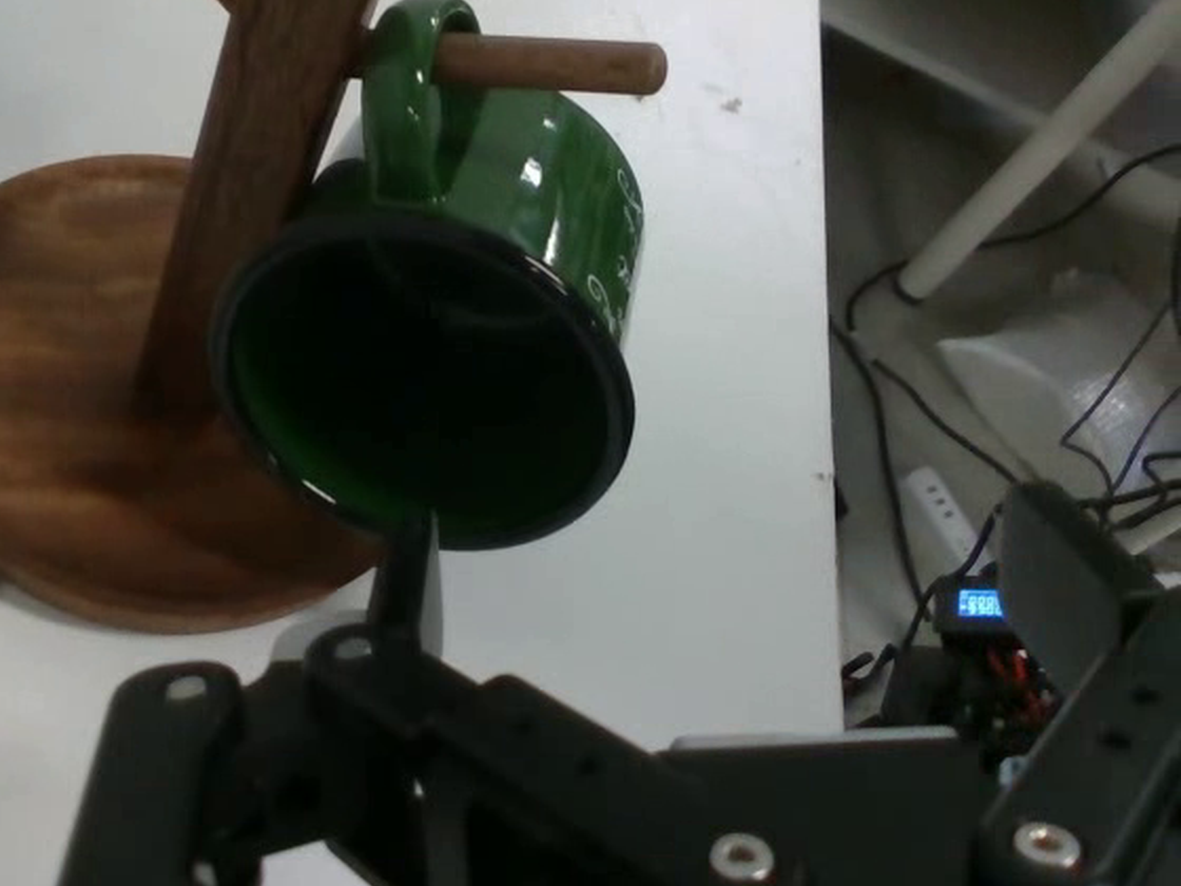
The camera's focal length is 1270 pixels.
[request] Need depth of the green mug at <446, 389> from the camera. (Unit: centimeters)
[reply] Around 34.1 centimeters
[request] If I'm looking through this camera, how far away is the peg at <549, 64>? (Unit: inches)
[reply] Around 9.8 inches
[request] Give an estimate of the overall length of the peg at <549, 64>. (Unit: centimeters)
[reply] Around 4.5 centimeters
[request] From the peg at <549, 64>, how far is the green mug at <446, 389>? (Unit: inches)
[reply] Around 4.5 inches
